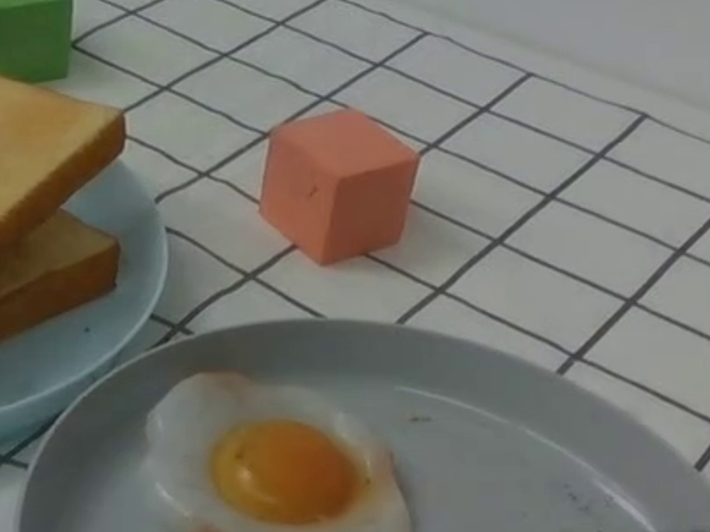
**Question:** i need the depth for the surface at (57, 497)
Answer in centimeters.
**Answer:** 40.6

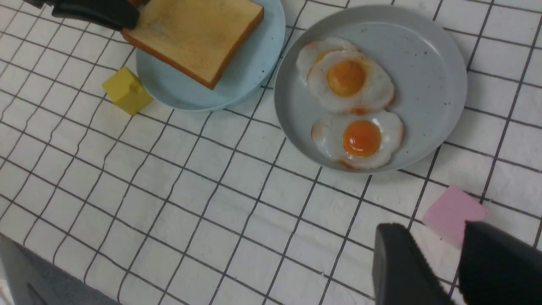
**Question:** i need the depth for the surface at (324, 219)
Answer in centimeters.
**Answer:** 36.9

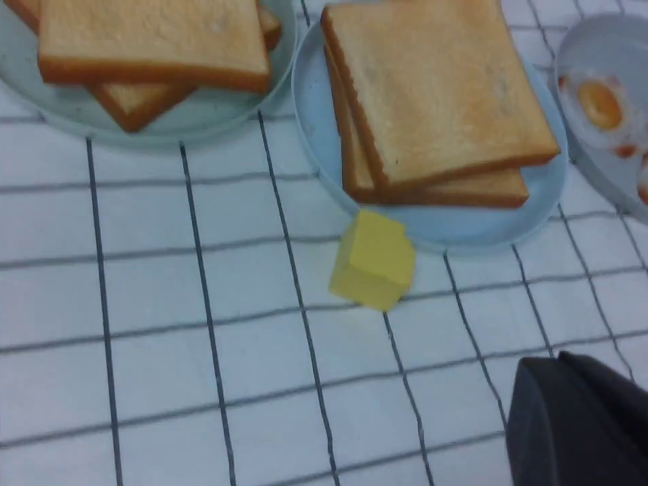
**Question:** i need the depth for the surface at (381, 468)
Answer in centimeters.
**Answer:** 29.6

